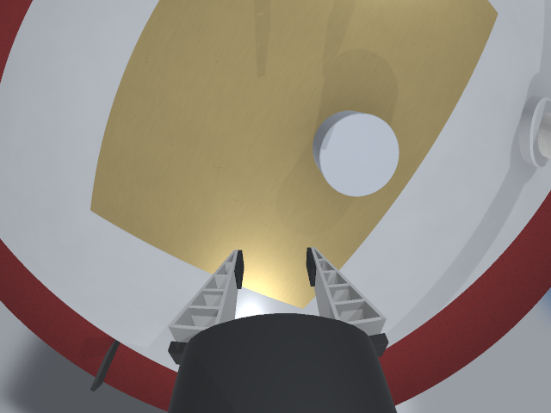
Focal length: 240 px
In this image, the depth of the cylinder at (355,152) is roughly 15.2 centimeters.
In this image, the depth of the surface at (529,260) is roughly 140.4 centimeters.
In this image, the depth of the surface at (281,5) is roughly 13.0 centimeters.
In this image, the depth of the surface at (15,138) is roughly 15.5 centimeters.
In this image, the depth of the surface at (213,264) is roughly 22.6 centimeters.
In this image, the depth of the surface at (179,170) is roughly 18.4 centimeters.
